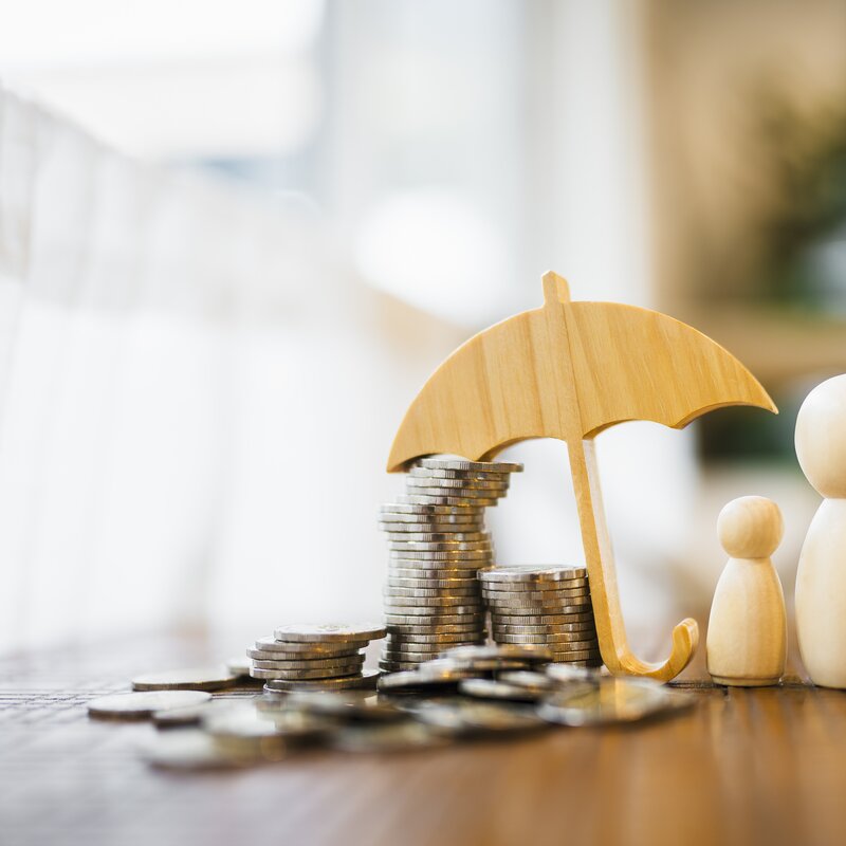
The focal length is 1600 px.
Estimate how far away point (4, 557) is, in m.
0.393
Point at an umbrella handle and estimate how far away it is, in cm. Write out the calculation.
Location: (608, 580)
Endpoints: (567, 443), (656, 679)
Span in the image = √((656 − 567)² + (679 − 443)²) = 252 px
Physical span ≈ 5.0 cm
Distance from the camera = focal length × physical span ÷ span in the image = 1600 × 5.0 ÷ 252 = 31.7 cm
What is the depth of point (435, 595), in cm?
31.3
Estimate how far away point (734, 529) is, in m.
0.306
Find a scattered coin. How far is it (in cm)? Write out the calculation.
Location: (144, 703)
Endpoints: (88, 711), (210, 695)
Span in the image = √((210 − 88)² + (711 − 695)²) = 123 px
Physical span ≈ 2.3 cm
Distance from the camera = focal length × physical span ÷ span in the image = 1600 × 2.3 ÷ 123 = 29.9 cm
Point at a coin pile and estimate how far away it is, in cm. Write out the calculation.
Location: (438, 557)
Endpoints: (412, 666), (461, 460)
Span in the image = √((461 − 412)² + (666 − 460)²) = 212 px
Physical span ≈ 4.1 cm
Distance from the camera = focal length × physical span ÷ span in the image = 1600 × 4.1 ÷ 212 = 30.9 cm
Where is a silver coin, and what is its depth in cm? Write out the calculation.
Location: (611, 701)
Endpoints: (538, 707), (693, 697)
Span in the image = √((693 − 538)² + (707 − 697)²) = 155 px
Physical span ≈ 2.7 cm
Distance from the camera = focal length × physical span ÷ span in the image = 1600 × 2.7 ÷ 155 = 27.9 cm
